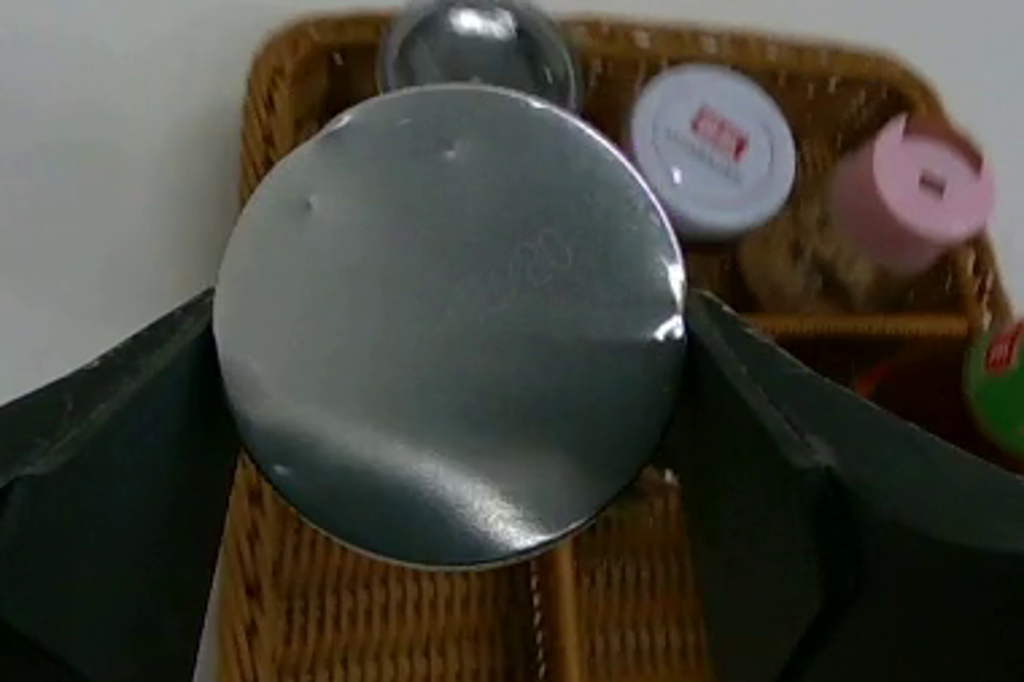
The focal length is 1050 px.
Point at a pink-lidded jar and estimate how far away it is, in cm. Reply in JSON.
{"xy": [906, 198], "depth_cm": 35.6}
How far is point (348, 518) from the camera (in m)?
0.120
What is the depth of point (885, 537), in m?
0.066
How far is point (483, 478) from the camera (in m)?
0.120
